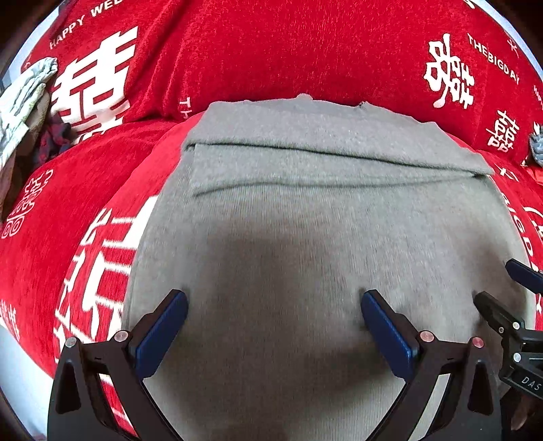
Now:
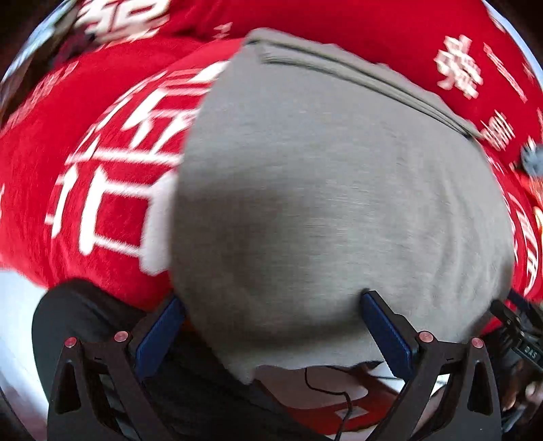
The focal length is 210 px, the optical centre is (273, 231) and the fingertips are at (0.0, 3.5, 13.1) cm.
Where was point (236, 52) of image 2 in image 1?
[177, 162]
